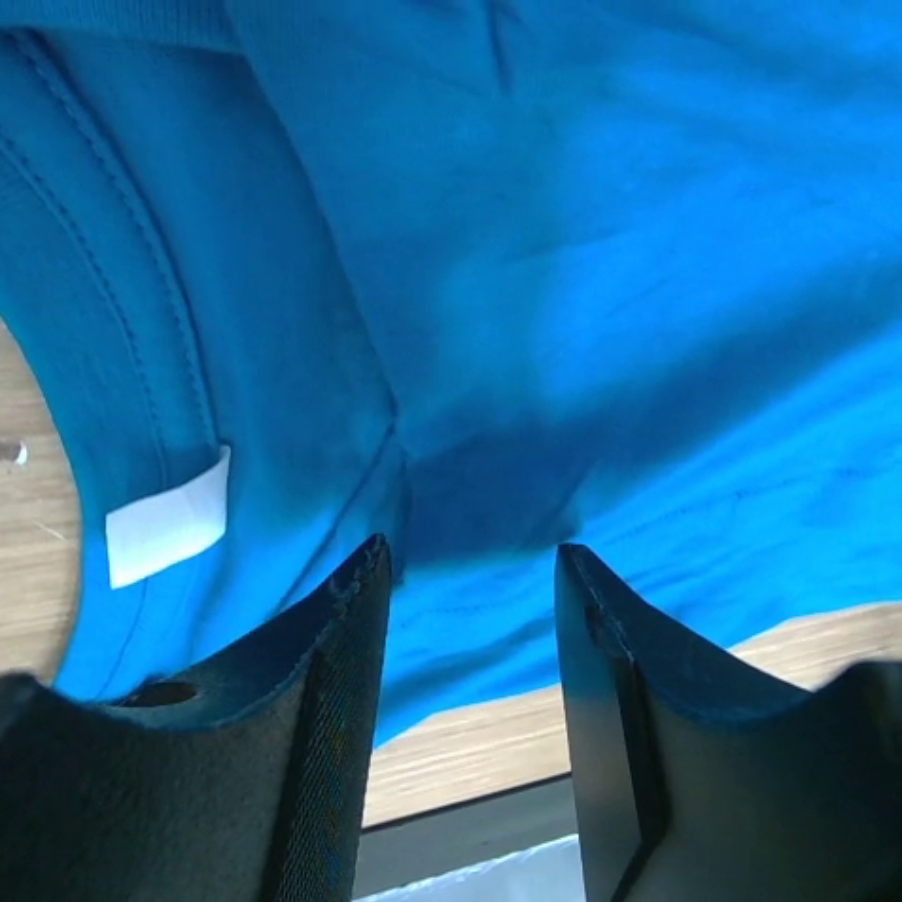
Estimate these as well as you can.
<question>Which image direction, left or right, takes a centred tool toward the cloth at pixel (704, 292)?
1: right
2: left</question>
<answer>1</answer>
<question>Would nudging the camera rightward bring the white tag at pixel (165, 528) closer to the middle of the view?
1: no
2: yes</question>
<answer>1</answer>
